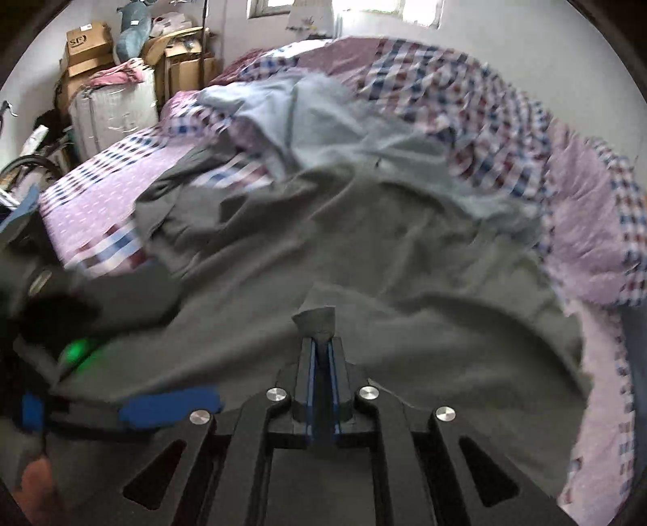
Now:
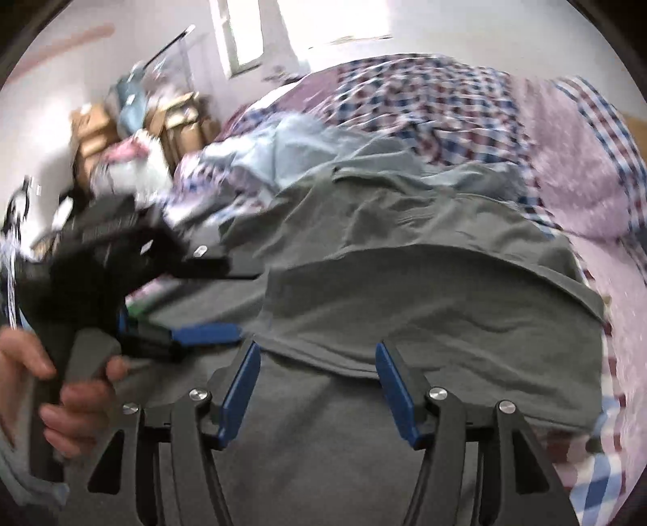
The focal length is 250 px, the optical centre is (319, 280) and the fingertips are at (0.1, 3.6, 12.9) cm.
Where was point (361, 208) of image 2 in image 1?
[413, 235]
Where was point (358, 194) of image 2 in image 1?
[405, 210]
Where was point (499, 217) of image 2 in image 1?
[533, 277]
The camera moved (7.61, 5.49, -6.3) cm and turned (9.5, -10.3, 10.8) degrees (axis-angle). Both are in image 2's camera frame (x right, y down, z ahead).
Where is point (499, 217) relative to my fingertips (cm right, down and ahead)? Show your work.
Match in image 1: (533, 277)
Lens distortion: too large to triangulate
Depth ≈ 23.6 cm
Right of the camera ≈ 21.8 cm
Down from the camera ≈ -7.7 cm
From the fingertips = (right, down, depth) - fingertips = (21.8, -7.7, 23.6) - (0.1, 3.6, 12.9) = (21.7, -11.3, 10.7) cm
Between the fingers? no
